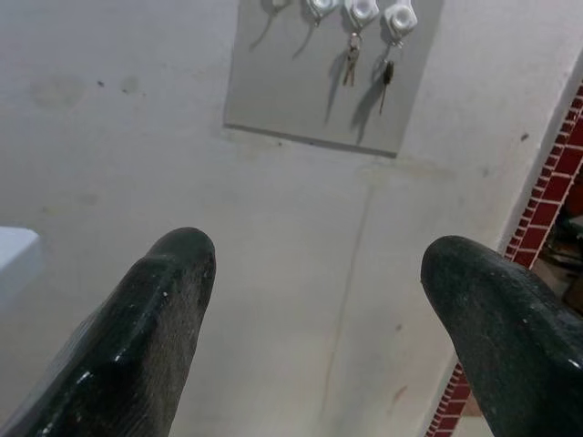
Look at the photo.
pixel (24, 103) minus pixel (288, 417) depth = -32.2cm
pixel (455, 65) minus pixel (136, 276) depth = 51.3cm
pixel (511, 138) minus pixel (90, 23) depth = 14.8cm
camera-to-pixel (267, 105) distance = 57.3cm
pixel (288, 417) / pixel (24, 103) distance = 80.6cm
